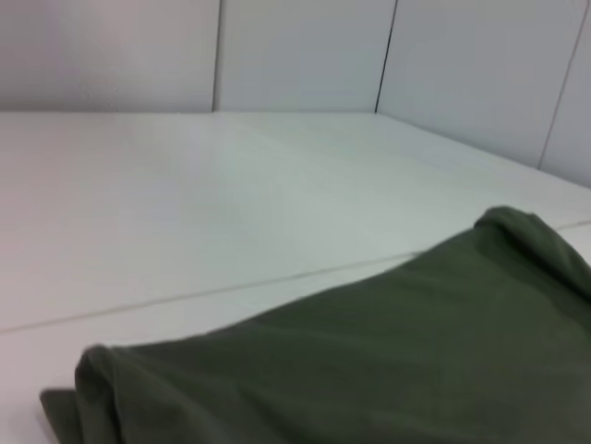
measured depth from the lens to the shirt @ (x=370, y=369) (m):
0.366
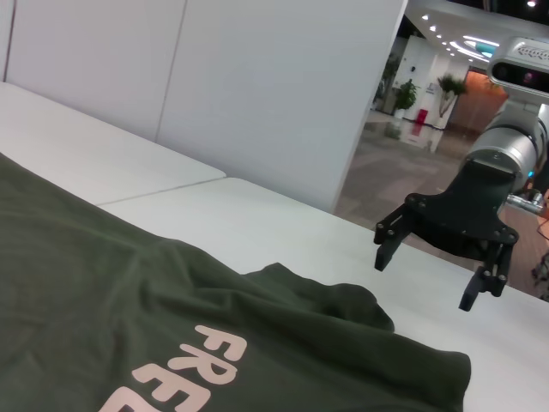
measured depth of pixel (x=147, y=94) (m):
1.050
